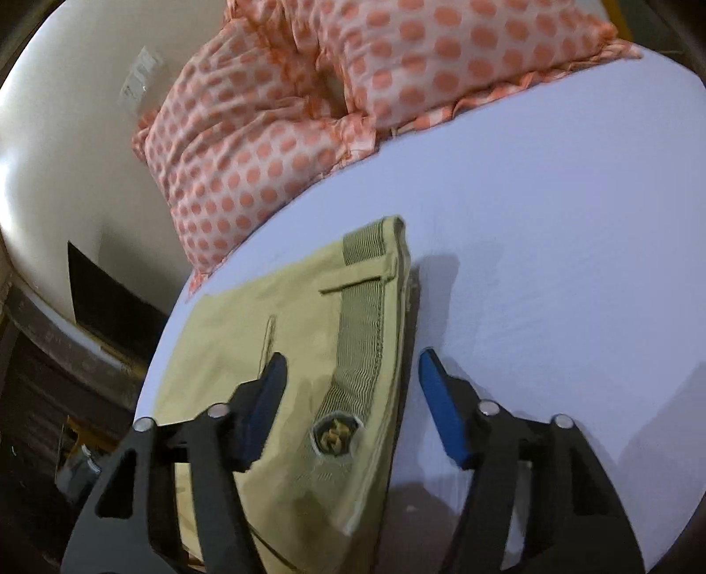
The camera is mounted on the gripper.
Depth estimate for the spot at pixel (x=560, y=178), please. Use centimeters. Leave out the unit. 11.9
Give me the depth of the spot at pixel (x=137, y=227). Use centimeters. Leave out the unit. 72.1
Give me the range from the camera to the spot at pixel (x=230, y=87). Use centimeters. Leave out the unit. 33.4
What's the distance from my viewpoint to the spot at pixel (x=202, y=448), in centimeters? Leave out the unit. 5.6
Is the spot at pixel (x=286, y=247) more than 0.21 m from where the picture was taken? Yes.
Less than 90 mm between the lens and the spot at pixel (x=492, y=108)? No.
